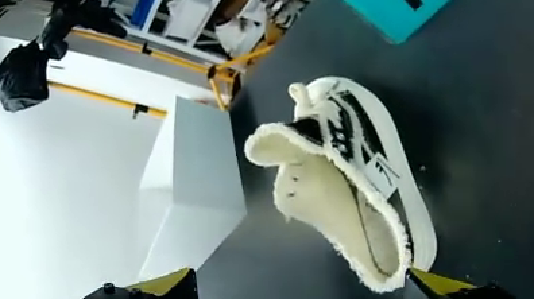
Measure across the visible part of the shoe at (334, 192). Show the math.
Physical size ≈ 12.6 cm
Edge pixels: (291, 218), (404, 152)
Size in the image = √((404 − 291)² + (218 − 152)²) = 131 px
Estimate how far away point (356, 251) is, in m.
0.251
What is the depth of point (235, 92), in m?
2.241
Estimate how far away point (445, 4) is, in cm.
26.0
